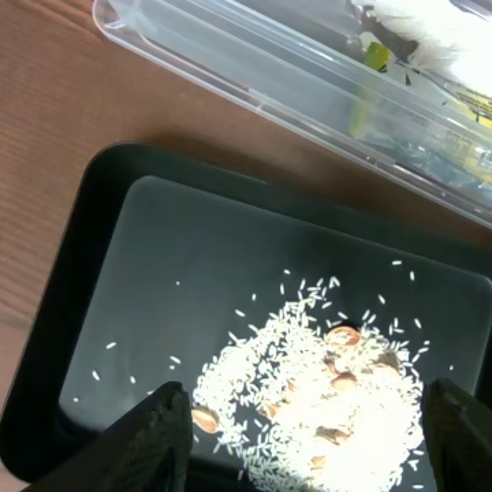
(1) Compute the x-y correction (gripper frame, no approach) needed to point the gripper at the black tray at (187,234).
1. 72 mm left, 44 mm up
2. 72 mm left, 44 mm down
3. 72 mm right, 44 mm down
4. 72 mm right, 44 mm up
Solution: 2. 72 mm left, 44 mm down
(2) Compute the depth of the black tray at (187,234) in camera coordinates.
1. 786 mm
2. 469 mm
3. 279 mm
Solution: 3. 279 mm
